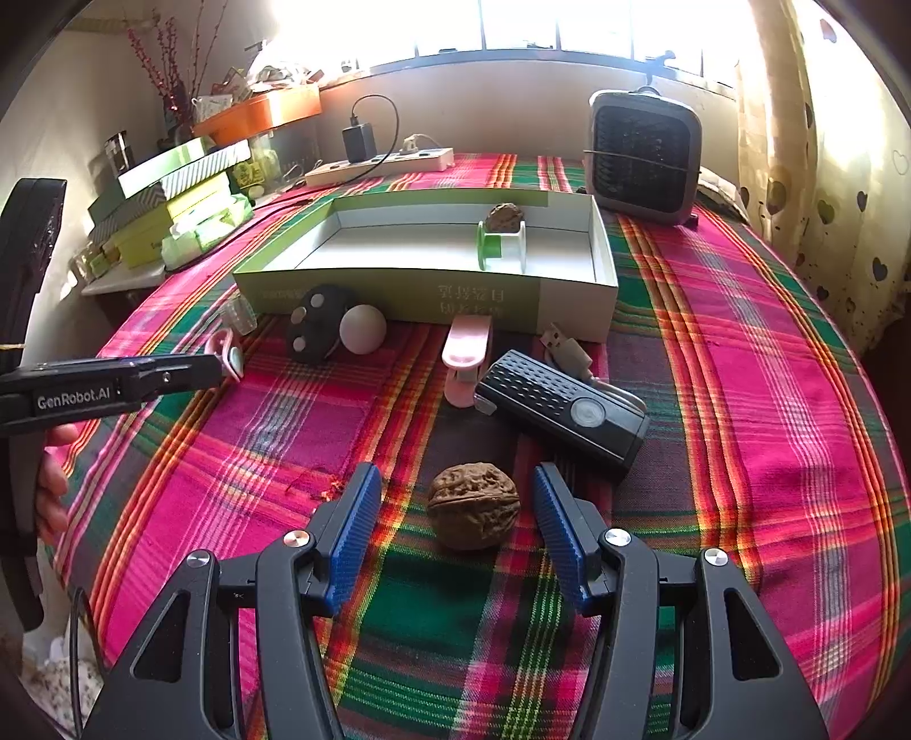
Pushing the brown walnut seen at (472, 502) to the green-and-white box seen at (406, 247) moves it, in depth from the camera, farther
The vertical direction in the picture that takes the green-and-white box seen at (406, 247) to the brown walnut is down.
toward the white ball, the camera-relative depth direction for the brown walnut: farther
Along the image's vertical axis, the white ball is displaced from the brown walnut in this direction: up.
